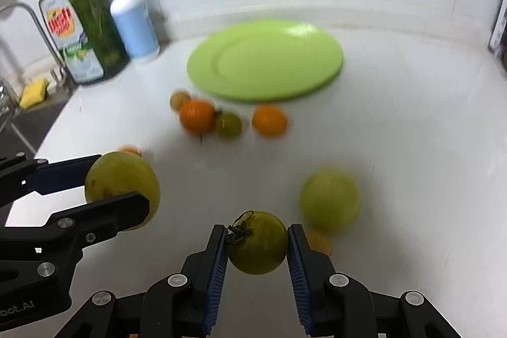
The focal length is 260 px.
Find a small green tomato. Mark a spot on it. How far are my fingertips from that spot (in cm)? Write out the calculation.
Where the fingertips would meet: pixel (258, 233), depth ≈ 12.9 cm
Small green tomato: pixel (258, 242), depth ≈ 10.3 cm
Ahead = object depth - fingertip depth = 10.3 - 12.9 = -2.6 cm
Right of the fingertips ≈ 0.0 cm
Down from the fingertips ≈ -0.3 cm
Straight-line distance = sqrt(ahead^2 + right^2 + down^2) = sqrt((-2.6)^2 + 0.0^2 + (-0.3)^2) = 2.6 cm
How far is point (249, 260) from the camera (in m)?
0.103
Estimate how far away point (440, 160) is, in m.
0.229
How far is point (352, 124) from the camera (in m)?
0.271
